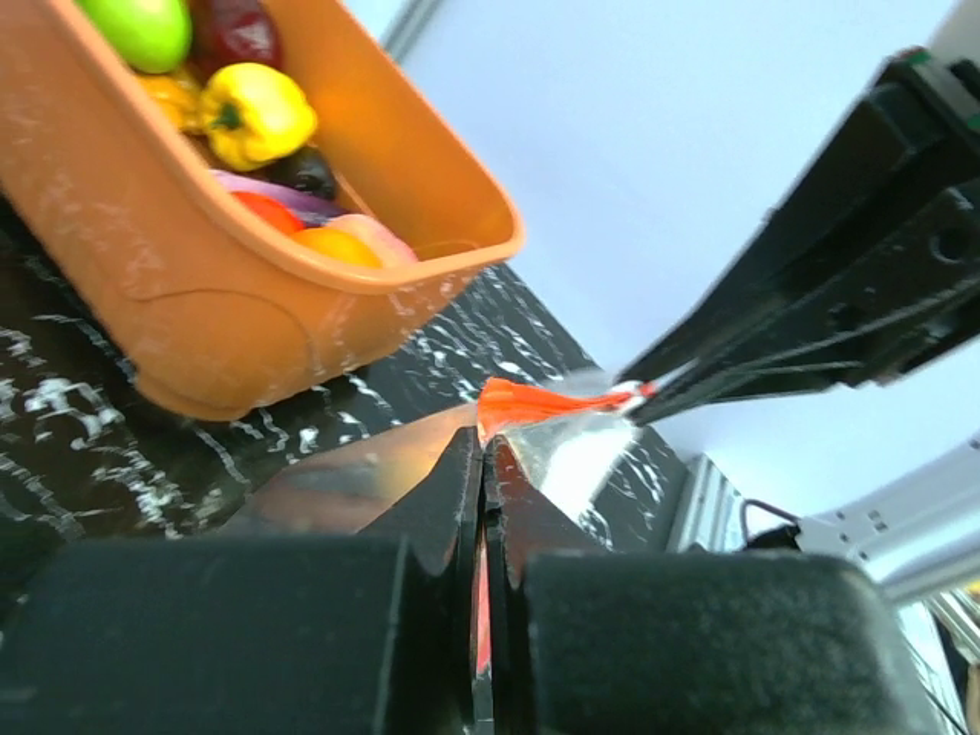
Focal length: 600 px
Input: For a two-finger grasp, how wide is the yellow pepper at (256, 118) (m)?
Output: roughly 0.086 meters
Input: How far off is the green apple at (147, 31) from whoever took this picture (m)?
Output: roughly 0.432 meters
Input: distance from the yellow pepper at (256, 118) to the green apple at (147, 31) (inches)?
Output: roughly 3.6 inches
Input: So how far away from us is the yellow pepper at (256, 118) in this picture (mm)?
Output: roughly 456 millimeters
